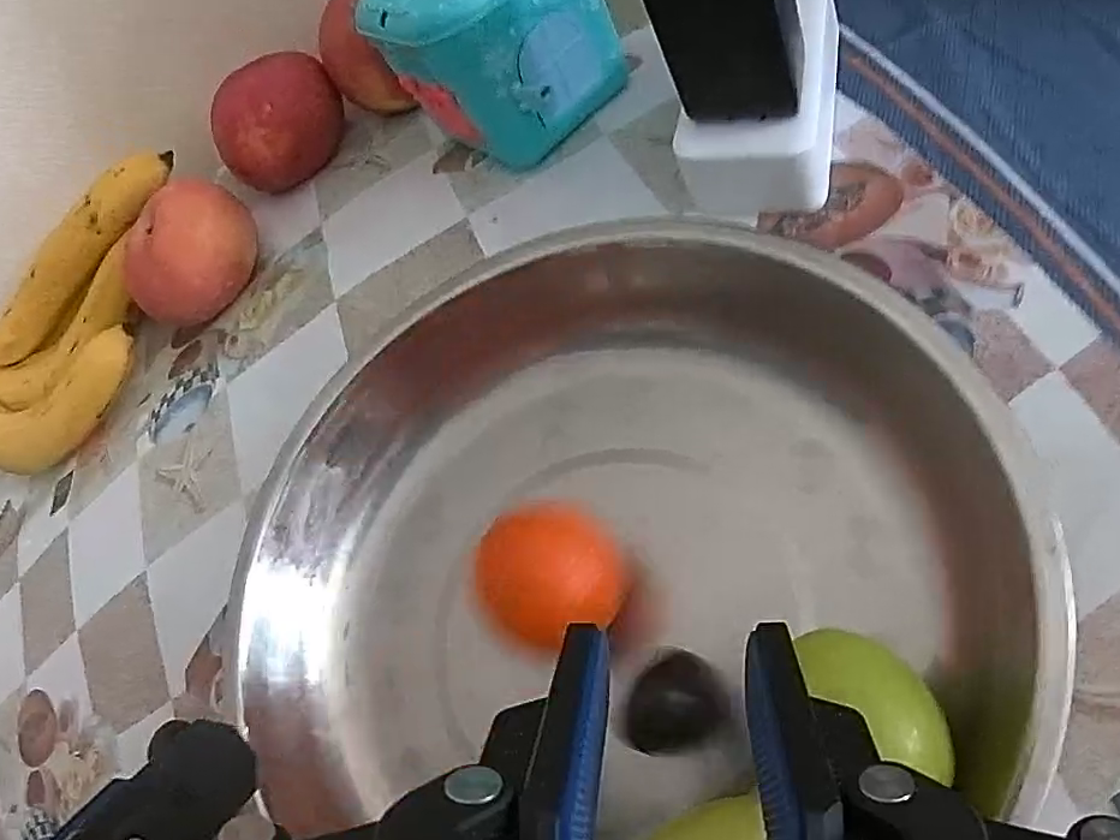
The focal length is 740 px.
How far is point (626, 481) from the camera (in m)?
0.219
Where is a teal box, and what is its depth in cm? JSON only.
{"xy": [495, 29], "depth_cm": 22.3}
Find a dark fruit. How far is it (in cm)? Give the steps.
Position in the image: (675, 708)
Endpoints: (633, 746), (710, 668)
Size in the image = sqrt((710 - 633)^2 + (746 - 668)^2) = 110 px
Real size ≈ 2.9 cm
Depth = focal length * real size / size in the image = 740 * 2.9 / 110 = 19.5 cm
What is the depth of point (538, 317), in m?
0.229
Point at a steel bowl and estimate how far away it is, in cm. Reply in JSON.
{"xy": [790, 447], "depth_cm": 20.8}
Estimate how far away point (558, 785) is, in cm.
7.8
